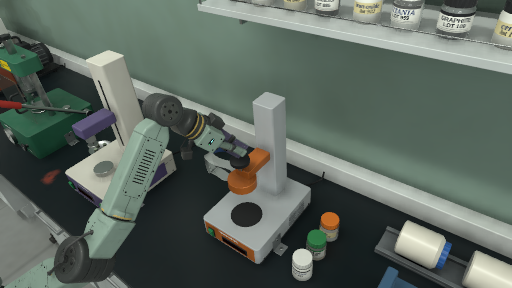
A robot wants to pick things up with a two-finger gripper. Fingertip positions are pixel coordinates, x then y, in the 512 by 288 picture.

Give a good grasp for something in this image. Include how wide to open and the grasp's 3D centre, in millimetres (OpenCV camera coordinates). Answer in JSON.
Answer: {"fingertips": [[316, 223], [342, 227]], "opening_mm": 76, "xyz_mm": [226, 251, 1091]}

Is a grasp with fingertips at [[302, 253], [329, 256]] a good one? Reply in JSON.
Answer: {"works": false, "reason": "finger_hits_object"}

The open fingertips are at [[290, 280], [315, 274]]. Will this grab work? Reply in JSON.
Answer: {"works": false, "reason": "slips"}

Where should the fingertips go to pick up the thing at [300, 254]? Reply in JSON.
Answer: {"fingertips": [[288, 263], [316, 265]]}

